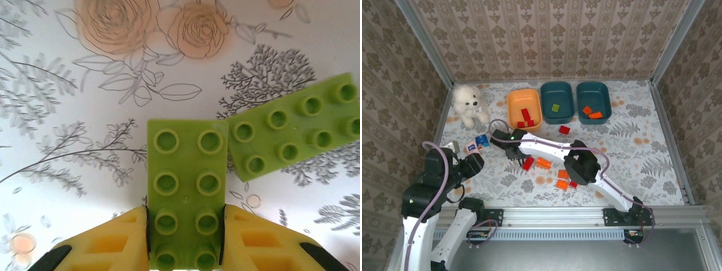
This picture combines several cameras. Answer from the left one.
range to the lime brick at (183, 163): 86 mm
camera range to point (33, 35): 106 mm
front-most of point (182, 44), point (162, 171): point (162, 171)
